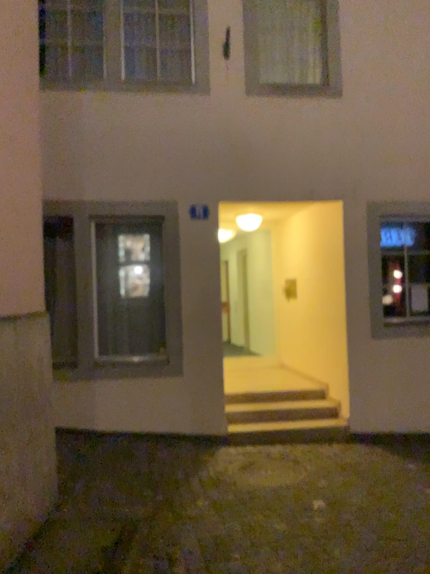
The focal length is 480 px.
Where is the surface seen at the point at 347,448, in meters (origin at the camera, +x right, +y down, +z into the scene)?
(1.38, 1.73, 4.99)

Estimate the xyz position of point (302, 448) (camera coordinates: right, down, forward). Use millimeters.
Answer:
(911, 1729, 4973)

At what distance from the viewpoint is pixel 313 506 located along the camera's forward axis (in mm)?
3543

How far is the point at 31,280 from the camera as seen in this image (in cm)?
315

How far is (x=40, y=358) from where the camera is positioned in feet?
10.9

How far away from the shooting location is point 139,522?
3.30 meters

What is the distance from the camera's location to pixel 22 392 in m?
2.98

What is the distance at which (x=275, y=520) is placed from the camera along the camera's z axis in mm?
3318

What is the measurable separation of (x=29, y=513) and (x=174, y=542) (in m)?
0.94

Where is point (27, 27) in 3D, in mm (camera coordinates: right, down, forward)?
(-1282, -1736, 3299)

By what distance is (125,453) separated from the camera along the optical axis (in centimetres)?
467

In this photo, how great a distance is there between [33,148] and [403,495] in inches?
149

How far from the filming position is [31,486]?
3.10m

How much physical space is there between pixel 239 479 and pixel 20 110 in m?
3.29

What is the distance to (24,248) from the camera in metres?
3.14
